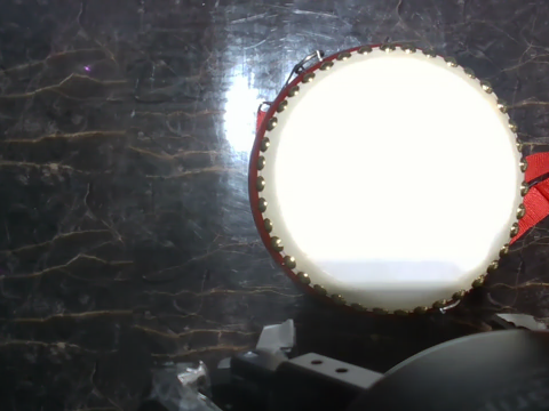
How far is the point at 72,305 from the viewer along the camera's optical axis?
43.4 cm

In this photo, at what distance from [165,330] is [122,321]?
35 millimetres

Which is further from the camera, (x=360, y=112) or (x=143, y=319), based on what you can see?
(x=143, y=319)

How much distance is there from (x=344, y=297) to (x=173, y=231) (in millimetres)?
175

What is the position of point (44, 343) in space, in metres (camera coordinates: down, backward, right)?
(0.113, -0.435, -0.188)

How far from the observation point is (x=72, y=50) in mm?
430

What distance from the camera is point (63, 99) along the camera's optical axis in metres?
0.431

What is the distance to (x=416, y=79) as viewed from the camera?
30.8 cm

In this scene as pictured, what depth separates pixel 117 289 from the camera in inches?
17.02

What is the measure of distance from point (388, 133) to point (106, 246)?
252mm

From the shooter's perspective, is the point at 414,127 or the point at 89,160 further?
the point at 89,160

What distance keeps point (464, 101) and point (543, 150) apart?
5.86 inches

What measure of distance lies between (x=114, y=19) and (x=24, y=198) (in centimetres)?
16.2

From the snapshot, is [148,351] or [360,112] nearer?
[360,112]

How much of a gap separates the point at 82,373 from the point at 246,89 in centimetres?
26.9

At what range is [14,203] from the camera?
0.434 m

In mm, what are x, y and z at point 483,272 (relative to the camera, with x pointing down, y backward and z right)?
(41, -312, 128)

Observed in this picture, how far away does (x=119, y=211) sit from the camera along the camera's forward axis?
431 millimetres

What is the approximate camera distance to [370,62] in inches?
12.24

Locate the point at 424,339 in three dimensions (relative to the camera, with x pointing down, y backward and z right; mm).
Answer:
(111, -421, 124)

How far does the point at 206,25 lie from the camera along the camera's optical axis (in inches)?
16.70
